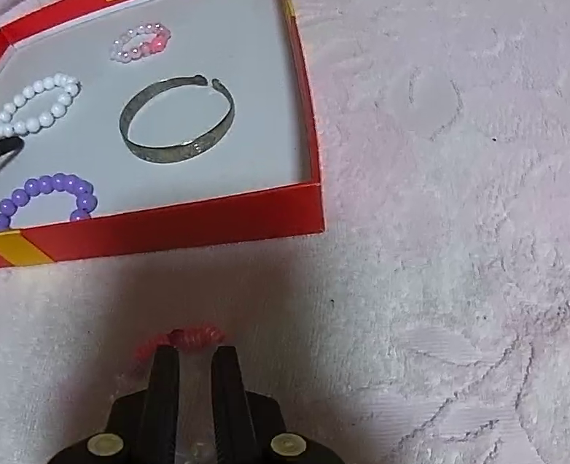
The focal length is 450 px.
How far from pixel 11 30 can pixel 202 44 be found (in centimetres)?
21.9

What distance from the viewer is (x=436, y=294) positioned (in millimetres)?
163

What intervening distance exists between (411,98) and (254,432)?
0.193 m

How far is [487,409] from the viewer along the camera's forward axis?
0.135 metres

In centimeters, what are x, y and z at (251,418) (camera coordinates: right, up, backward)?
(-0.6, -3.9, -8.8)

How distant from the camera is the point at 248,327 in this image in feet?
0.535

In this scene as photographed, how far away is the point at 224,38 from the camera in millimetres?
271

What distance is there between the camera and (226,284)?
0.573 ft

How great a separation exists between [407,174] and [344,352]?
8.7 cm

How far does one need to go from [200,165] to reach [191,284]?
0.062 m

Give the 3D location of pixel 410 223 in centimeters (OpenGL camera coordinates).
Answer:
(5.2, 0.4, -18.2)

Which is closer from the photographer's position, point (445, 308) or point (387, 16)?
point (445, 308)

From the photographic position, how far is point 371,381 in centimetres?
14.6

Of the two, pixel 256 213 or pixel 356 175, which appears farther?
pixel 356 175

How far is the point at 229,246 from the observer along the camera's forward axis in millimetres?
184

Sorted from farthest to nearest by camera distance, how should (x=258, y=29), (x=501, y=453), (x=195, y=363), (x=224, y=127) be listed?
(x=258, y=29), (x=224, y=127), (x=195, y=363), (x=501, y=453)

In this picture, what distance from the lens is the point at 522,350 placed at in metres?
0.146
